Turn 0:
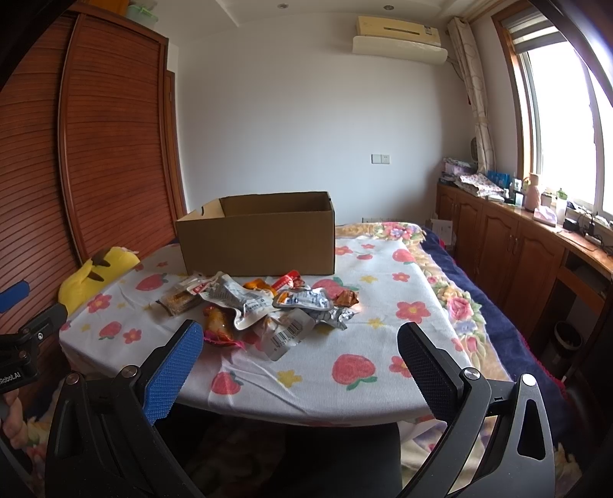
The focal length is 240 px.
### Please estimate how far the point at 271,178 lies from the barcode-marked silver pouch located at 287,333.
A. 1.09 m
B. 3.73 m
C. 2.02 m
C. 2.02 m

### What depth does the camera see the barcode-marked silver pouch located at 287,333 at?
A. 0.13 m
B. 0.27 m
B. 0.27 m

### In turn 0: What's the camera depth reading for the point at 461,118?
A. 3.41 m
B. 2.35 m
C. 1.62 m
C. 1.62 m

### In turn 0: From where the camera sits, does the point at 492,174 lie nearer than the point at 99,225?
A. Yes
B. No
B. No

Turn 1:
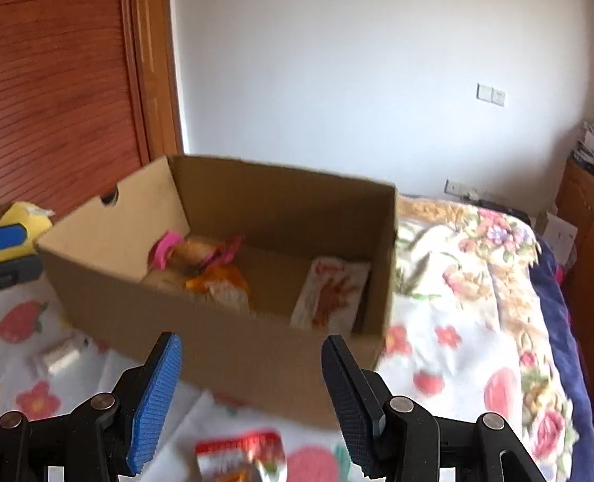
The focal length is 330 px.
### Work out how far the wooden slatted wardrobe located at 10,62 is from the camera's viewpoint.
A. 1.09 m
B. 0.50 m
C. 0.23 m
B. 0.50 m

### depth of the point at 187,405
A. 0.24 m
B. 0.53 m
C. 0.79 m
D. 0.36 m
A. 0.24 m

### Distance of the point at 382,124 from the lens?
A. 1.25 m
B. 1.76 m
B. 1.76 m

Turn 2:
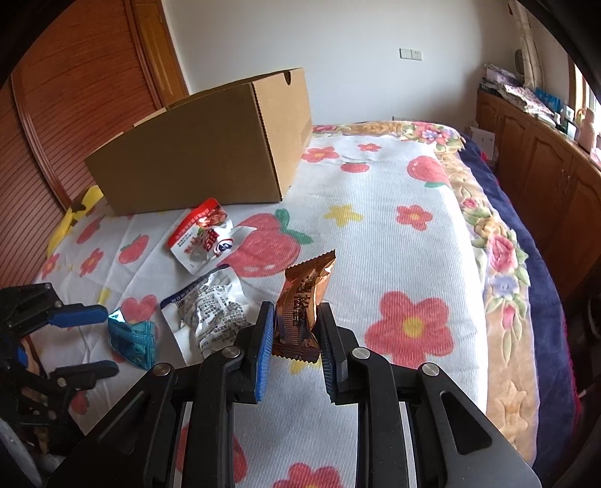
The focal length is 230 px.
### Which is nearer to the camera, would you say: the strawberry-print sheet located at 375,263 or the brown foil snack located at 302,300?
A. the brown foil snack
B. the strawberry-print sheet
A. the brown foil snack

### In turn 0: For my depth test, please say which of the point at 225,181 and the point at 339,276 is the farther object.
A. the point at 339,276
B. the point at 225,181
B. the point at 225,181

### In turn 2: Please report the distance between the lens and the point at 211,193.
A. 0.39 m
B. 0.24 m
B. 0.24 m

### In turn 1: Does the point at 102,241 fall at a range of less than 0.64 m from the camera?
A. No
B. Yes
B. Yes

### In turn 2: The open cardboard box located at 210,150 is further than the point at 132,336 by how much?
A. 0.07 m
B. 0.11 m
A. 0.07 m

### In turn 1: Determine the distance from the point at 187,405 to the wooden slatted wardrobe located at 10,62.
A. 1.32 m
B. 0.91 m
B. 0.91 m

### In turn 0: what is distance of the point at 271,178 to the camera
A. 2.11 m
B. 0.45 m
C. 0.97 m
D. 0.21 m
A. 2.11 m

